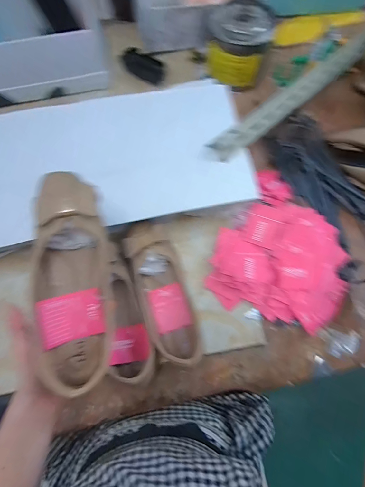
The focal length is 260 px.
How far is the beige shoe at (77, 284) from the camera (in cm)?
29.7
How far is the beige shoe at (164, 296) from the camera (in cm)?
41.6
